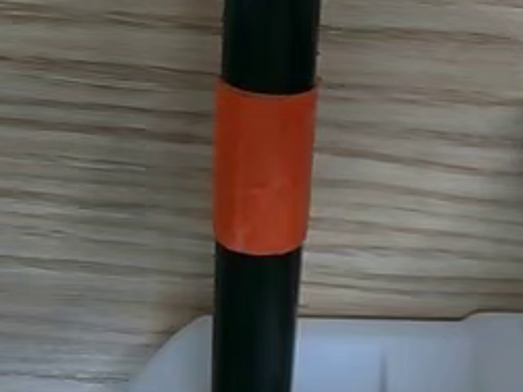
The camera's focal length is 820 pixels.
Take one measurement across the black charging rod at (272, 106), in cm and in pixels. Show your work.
Actual span ~ 1.2 cm
Edges: (219, 103), (315, 110)
Span in pixels = sqrt((315 - 219)**2 + (110 - 103)**2) = 96 px
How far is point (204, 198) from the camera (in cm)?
13.5
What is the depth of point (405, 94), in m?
0.128
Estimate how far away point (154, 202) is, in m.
0.135
